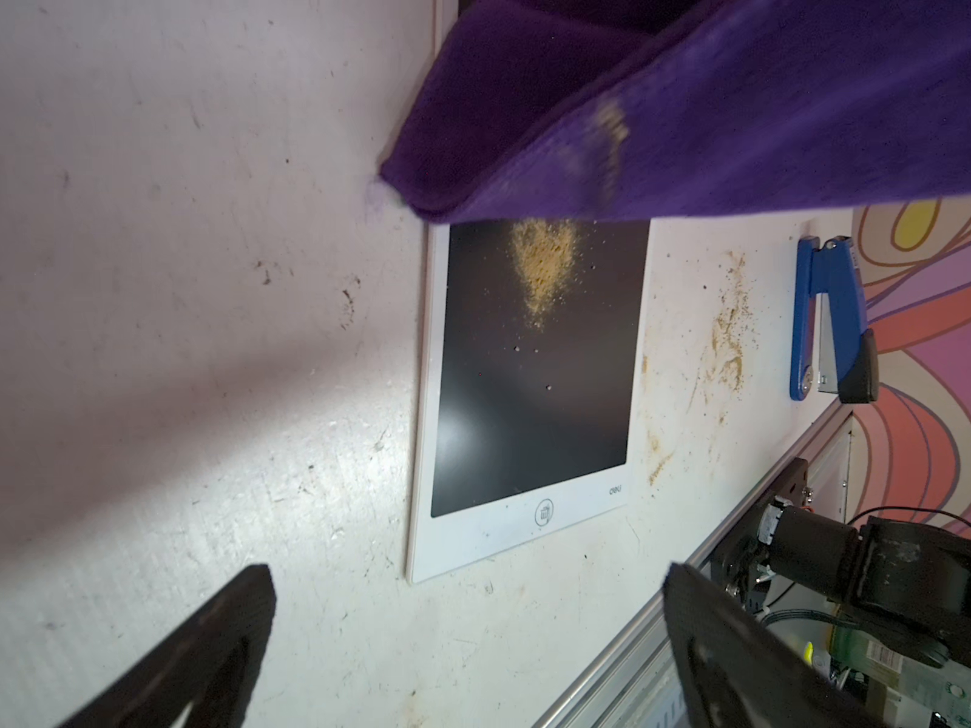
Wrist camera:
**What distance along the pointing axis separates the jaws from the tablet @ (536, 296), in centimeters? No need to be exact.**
The tablet @ (536, 296) is 12 cm ahead.

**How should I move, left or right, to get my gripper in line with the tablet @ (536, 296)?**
Right, no doubt.

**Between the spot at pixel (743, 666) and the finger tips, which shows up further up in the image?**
The finger tips are further up in the image.

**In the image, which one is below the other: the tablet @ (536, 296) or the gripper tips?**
The gripper tips appear below the tablet @ (536, 296) in the image.

